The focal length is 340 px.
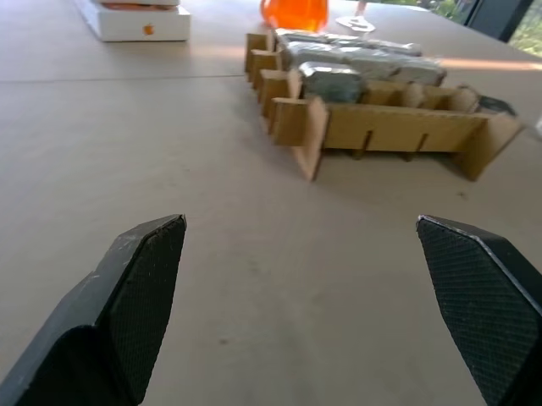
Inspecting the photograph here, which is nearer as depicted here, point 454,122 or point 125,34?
point 454,122

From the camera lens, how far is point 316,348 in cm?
13.7

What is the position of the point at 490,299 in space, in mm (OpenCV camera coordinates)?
(46, 20, 69)

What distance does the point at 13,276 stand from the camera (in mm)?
139

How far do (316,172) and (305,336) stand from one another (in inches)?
4.58

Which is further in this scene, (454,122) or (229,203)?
(454,122)

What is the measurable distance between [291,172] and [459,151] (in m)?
0.154

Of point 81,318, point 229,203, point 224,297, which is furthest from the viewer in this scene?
point 229,203

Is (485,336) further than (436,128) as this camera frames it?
No

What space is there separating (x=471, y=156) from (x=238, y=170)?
0.625ft

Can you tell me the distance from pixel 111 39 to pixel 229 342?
0.357 m

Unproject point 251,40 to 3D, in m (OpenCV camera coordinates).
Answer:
(-0.021, -0.164, 0.331)

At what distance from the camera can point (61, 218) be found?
0.167 m

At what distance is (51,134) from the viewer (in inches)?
8.56

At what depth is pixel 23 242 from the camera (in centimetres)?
15.3

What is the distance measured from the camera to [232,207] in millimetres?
193

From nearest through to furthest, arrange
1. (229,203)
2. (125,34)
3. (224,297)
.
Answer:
(224,297), (229,203), (125,34)

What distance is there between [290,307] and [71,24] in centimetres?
42.4

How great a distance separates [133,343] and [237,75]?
325mm

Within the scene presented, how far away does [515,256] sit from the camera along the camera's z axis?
0.231 ft

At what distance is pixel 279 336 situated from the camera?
5.45 inches

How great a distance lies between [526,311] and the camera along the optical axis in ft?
0.199

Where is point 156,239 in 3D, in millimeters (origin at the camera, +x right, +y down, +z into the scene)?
(-27, 8, 79)
